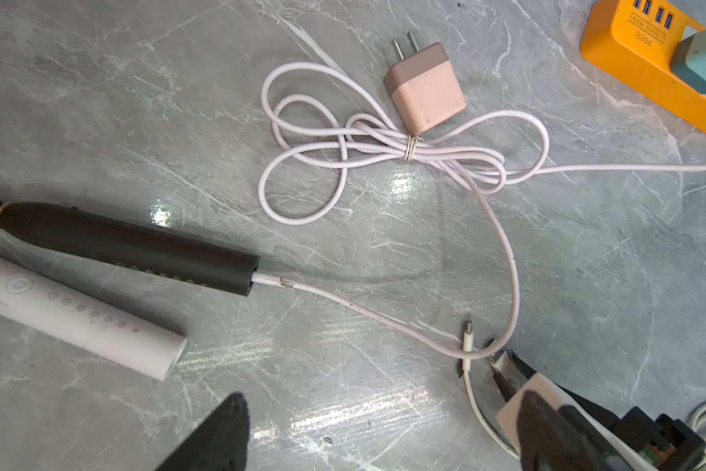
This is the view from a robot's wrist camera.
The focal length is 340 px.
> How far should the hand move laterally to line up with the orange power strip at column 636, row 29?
7.5 in right
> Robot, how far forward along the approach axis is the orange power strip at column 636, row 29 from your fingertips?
9.0 in
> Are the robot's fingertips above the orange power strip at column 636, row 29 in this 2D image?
no
